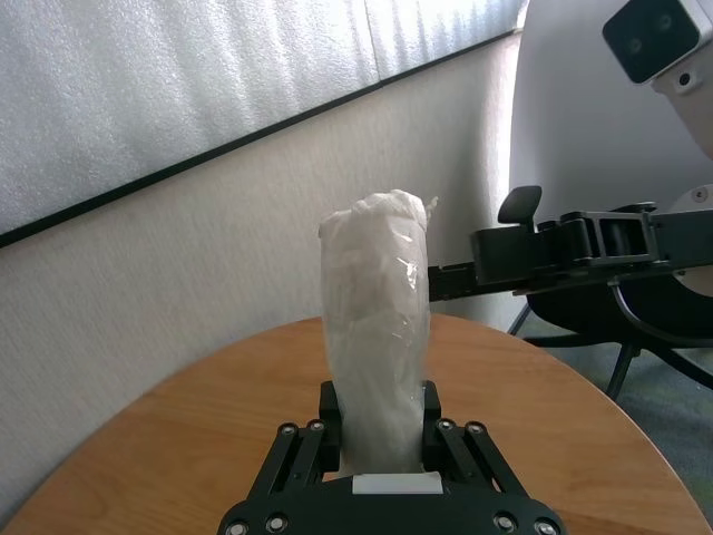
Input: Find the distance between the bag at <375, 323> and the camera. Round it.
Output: Approximately 0.15m.
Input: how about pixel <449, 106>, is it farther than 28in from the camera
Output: Yes
